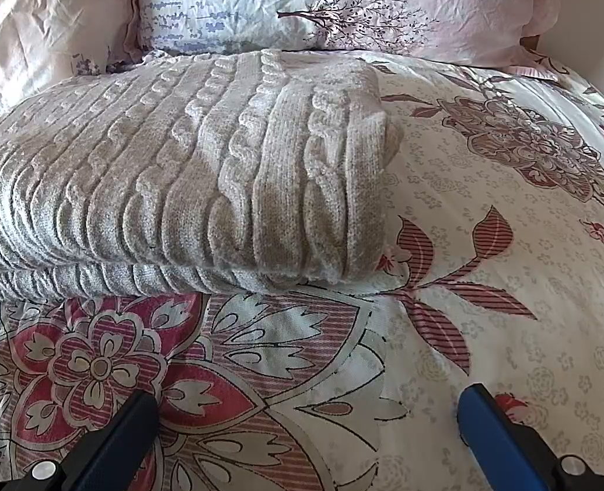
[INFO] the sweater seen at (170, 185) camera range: 99 millimeters.
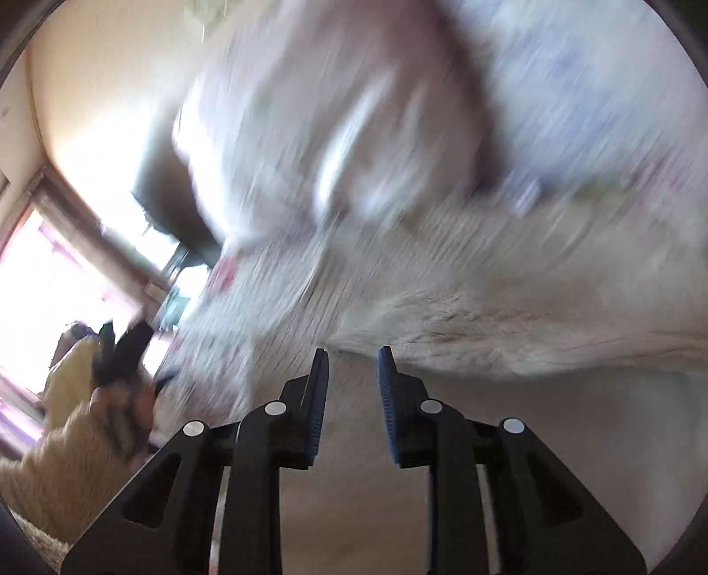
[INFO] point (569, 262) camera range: 155 millimeters.
